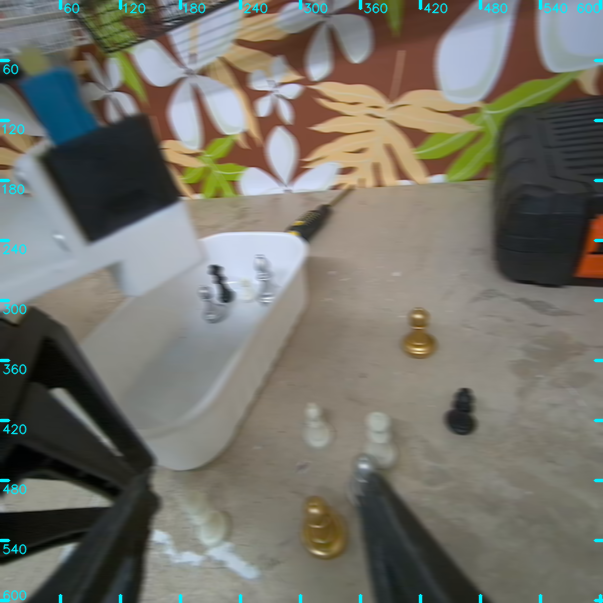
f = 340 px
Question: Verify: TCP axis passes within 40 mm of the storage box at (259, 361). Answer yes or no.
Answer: no

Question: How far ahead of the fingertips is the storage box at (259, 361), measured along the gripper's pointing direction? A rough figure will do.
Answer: 164 mm

